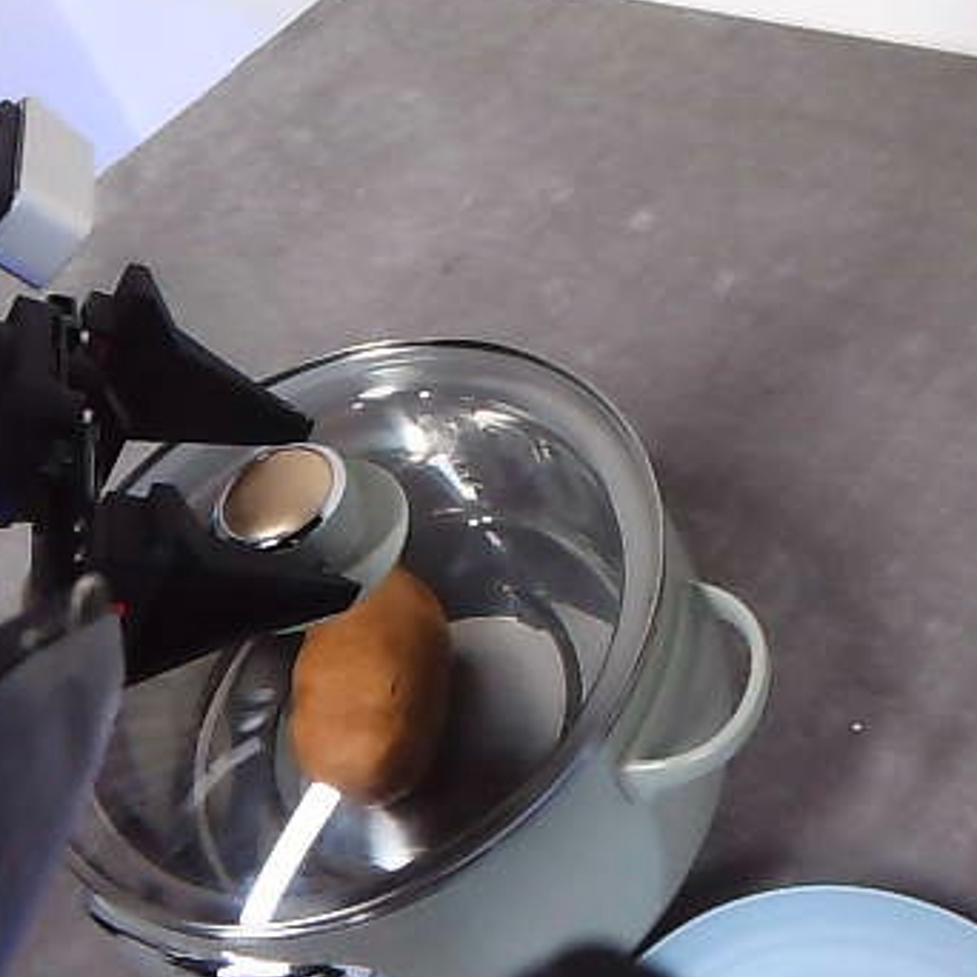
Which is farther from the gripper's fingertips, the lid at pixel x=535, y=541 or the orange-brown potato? The lid
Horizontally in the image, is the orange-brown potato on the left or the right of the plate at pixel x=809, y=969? Left
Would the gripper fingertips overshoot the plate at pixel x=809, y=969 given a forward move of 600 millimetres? Yes
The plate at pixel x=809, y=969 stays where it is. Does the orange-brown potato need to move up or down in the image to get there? Down
